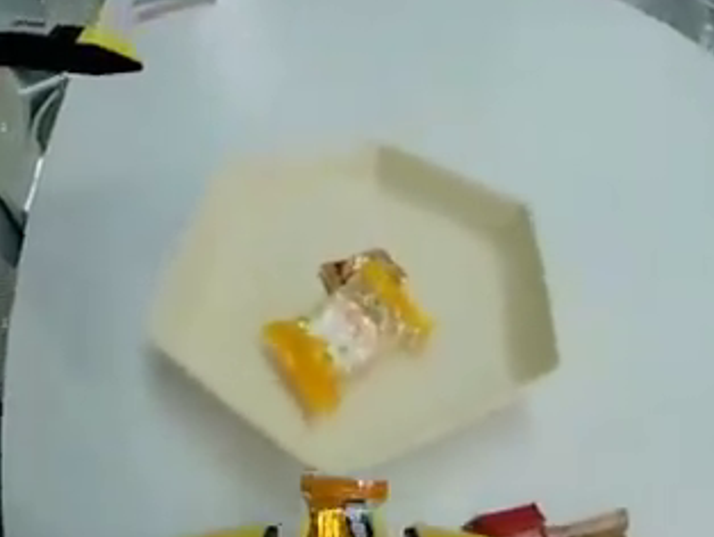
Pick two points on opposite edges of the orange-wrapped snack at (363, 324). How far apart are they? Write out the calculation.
Actual size ≈ 7.5 cm
Edges: (285, 378), (407, 295)
Size in the image = √((407 − 285)² + (378 − 295)²) = 148 px
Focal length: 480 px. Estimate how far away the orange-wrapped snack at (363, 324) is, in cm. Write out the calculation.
Depth = focal length × actual size ÷ size in the image = 480 × 7.5 ÷ 148 = 24.3 cm
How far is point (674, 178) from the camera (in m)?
0.357
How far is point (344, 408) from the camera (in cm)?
22.4
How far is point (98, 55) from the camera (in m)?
0.241
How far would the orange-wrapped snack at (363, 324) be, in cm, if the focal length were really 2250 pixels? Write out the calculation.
Depth = focal length × actual size ÷ size in the image = 2250 × 7.5 ÷ 148 = 114.0 cm
